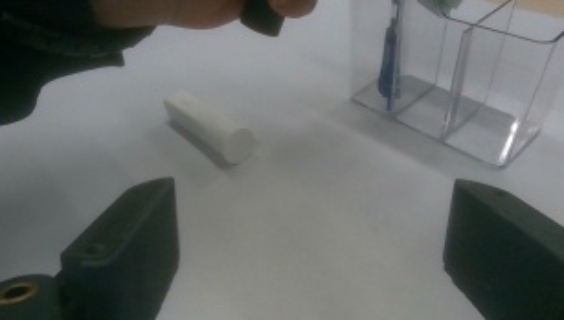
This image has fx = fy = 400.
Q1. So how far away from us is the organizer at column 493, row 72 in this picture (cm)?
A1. roughly 21.9 centimeters

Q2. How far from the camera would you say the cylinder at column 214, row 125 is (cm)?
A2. roughly 27.9 centimeters

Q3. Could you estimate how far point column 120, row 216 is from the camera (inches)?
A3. roughly 3.0 inches

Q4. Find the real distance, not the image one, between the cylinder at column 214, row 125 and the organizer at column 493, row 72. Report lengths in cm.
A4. roughly 17.4 centimeters

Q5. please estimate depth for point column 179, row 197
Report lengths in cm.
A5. roughly 26.3 centimeters

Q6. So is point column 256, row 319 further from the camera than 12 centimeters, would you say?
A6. yep

